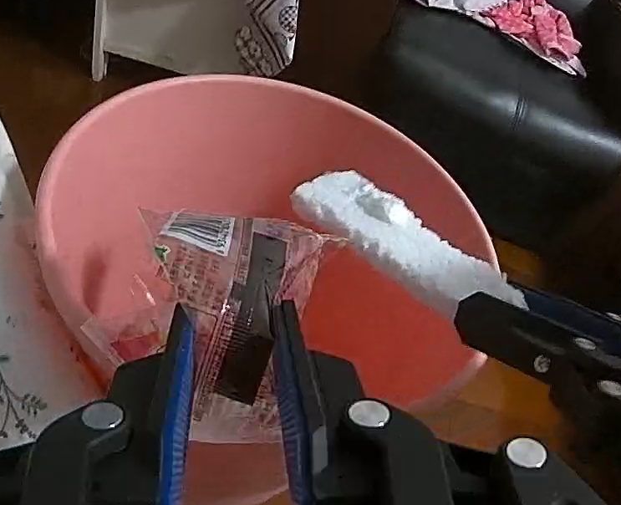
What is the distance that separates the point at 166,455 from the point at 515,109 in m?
0.925

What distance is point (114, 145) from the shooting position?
251mm

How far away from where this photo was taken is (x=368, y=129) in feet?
1.016

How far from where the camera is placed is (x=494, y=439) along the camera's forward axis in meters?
0.780

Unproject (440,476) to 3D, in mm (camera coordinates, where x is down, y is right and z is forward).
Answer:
(33, 20, 70)

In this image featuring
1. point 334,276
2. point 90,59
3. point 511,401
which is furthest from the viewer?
point 90,59

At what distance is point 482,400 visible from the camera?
0.827 meters

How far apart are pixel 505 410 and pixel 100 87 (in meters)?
1.081

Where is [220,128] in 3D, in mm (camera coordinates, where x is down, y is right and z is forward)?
(-76, -55, 307)

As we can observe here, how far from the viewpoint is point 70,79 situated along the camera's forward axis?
1.070 metres

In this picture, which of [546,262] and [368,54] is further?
[546,262]

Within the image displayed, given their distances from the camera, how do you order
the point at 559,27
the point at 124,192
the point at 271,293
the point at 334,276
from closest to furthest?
the point at 271,293 → the point at 124,192 → the point at 334,276 → the point at 559,27

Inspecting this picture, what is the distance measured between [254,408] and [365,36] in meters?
0.834

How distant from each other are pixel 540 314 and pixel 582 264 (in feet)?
3.708

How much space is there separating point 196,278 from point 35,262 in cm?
13.7

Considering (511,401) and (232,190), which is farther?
(511,401)

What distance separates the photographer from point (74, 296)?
168 mm

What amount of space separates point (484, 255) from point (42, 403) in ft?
0.706

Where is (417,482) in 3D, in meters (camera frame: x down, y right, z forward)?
(0.033, 0.016, 0.069)

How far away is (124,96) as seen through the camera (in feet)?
0.816

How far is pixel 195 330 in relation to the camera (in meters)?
0.112

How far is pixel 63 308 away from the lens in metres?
0.169

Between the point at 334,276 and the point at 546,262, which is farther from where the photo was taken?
the point at 546,262
